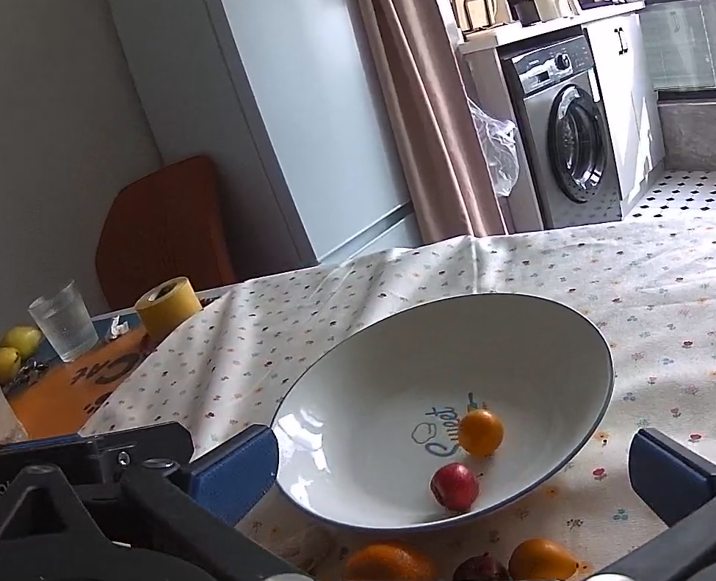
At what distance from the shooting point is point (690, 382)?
273 millimetres

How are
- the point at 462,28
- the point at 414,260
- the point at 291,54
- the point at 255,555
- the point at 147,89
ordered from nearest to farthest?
1. the point at 255,555
2. the point at 414,260
3. the point at 291,54
4. the point at 147,89
5. the point at 462,28

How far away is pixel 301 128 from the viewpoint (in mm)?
1119

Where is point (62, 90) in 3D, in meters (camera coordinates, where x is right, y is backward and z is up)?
(-0.799, -1.227, 0.516)

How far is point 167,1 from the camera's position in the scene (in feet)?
3.504

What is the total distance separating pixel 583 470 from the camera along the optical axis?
0.829ft

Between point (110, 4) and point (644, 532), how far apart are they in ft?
5.230

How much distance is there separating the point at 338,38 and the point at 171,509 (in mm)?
1239

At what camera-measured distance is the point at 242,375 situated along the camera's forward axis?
0.483 m

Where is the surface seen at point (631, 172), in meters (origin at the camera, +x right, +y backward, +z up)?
(1.178, -2.138, 0.529)

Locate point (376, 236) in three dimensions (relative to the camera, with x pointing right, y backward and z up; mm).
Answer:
(42, -1277, 126)

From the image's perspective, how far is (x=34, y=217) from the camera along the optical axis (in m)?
1.221

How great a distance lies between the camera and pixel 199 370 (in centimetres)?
52.9

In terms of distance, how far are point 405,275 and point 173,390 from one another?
25.8 centimetres

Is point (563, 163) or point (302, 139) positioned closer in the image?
point (302, 139)

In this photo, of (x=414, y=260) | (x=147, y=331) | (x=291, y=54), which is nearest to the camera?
(x=414, y=260)

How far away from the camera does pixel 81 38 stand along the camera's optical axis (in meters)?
1.231

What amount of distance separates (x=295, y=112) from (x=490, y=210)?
1.972 ft

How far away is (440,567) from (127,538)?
19.5cm

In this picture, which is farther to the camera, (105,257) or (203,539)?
(105,257)

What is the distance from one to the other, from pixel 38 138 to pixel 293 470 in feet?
4.261

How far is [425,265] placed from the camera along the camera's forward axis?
1.819 feet

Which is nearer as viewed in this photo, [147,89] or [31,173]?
[31,173]
